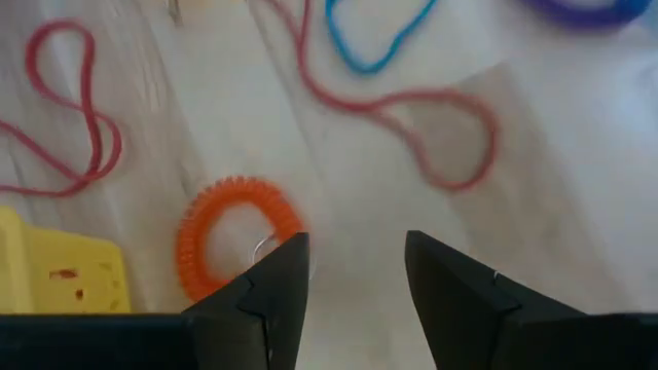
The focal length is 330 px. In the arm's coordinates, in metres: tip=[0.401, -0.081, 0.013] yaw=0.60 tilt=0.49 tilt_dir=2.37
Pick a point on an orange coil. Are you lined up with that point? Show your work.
Orange coil: pixel (239, 190)
Where the gripper would land: (363, 243)
Offset right in the image ≈ -0.050 m
Offset up in the image ≈ 0.021 m
Image right, in the arm's axes = (cos(yaw), sin(yaw)) = (cos(0.60), sin(0.60)) = (0.825, 0.565)
Image up, in the arm's axes = (-sin(yaw), cos(yaw)) = (-0.565, 0.825)
Move = offset right × image right + offset up × image up = -0.050 × (0.825, 0.565) + 0.021 × (-0.565, 0.825) = (-0.053, -0.011) m
Goal = tip + move = (0.401, -0.081) + (-0.053, -0.011) = (0.348, -0.092) m
Length of the move = √((-0.053)² + (-0.011)²) = 0.054 m
Lined up (within 0.02 m)? 0.054 ≥ 0.02, so no
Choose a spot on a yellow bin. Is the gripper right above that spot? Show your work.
Yellow bin: pixel (63, 273)
Where the gripper would land: (363, 243)
Offset right in the image ≈ -0.087 m
Offset up in the image ≈ -0.007 m
Image right, in the arm's axes = (cos(yaw), sin(yaw)) = (cos(0.60), sin(0.60)) = (0.825, 0.565)
Image up, in the arm's axes = (-sin(yaw), cos(yaw)) = (-0.565, 0.825)
Move = offset right × image right + offset up × image up = -0.087 × (0.825, 0.565) + (-0.007) × (-0.565, 0.825) = (-0.068, -0.055) m
Goal = tip + move = (0.401, -0.081) + (-0.068, -0.055) = (0.333, -0.136) m
Length of the move = √((-0.068)² + (-0.055)²) = 0.087 m
Lined up (within 0.02 m)? 0.087 ≥ 0.02, so no
